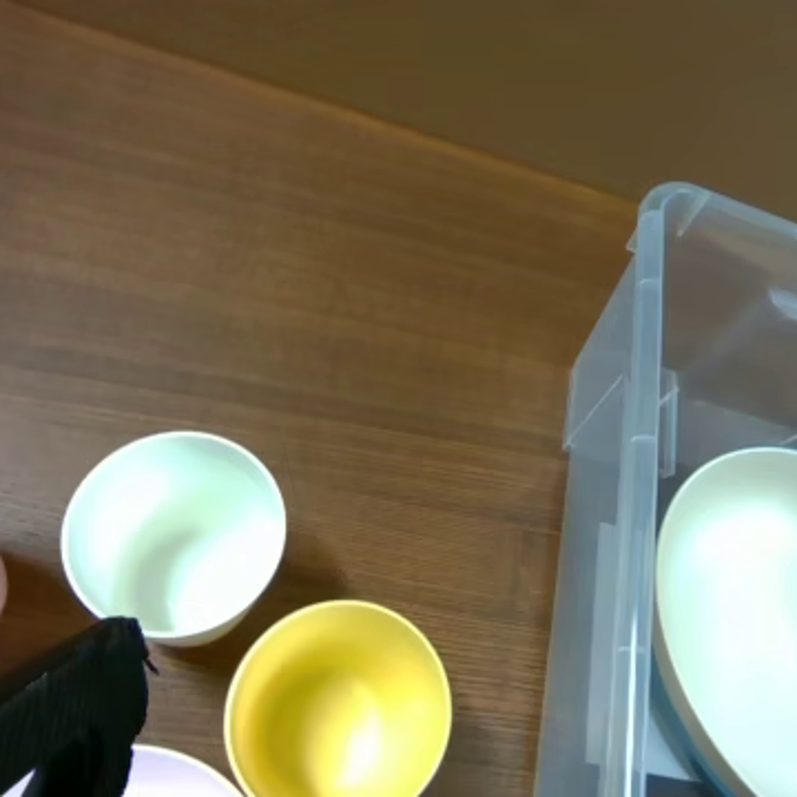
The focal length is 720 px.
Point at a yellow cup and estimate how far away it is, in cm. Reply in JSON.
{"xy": [339, 694], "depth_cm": 31.5}
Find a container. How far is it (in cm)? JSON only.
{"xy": [775, 339], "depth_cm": 41.4}
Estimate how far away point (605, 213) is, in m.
0.53
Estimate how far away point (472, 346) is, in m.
0.44
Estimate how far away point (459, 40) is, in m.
0.45
